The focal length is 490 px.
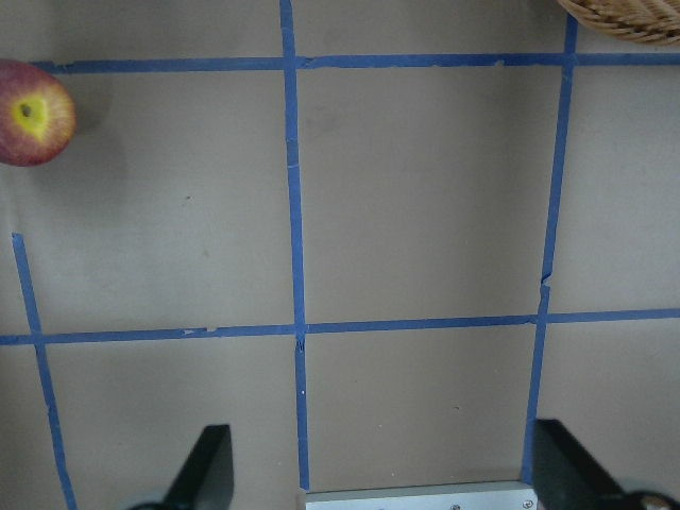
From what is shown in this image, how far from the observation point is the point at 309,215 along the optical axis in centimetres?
44.3

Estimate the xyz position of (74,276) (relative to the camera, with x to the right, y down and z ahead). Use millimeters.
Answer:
(-247, 23, 446)

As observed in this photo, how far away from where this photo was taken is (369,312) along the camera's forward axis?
473 mm

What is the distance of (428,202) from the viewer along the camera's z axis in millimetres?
447

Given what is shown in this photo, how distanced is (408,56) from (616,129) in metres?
0.199

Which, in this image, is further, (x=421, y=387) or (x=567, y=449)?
(x=421, y=387)

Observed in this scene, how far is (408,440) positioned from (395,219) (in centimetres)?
23.9

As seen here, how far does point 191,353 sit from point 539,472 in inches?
15.43

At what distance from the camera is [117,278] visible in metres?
0.449

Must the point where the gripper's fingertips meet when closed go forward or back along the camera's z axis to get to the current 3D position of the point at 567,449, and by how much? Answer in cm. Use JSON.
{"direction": "back", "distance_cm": 3.5}

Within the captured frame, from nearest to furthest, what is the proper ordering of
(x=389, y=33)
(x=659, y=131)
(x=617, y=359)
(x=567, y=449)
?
(x=567, y=449)
(x=389, y=33)
(x=659, y=131)
(x=617, y=359)

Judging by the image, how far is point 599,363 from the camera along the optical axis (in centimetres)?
50.4

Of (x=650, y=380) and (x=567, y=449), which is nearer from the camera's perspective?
(x=567, y=449)

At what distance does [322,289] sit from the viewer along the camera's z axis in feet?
1.521

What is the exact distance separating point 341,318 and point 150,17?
0.305m

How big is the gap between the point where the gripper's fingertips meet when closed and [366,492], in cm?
42.0

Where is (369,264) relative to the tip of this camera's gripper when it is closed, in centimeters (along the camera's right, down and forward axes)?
(1.1, -4.8, 30.0)

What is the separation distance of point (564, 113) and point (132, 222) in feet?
1.292

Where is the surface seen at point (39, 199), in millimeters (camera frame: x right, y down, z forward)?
(-267, -46, 426)

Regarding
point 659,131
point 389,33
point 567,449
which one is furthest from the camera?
point 659,131

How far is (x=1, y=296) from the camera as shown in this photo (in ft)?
1.467

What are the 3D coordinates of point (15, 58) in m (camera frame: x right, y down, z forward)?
(-0.269, -0.157, 0.396)

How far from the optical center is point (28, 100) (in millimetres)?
354

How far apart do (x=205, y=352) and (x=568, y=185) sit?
37.5 cm

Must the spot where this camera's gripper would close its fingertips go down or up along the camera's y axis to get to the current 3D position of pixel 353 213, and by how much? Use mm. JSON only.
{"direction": "up", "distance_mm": 95}

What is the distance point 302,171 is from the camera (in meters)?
0.432
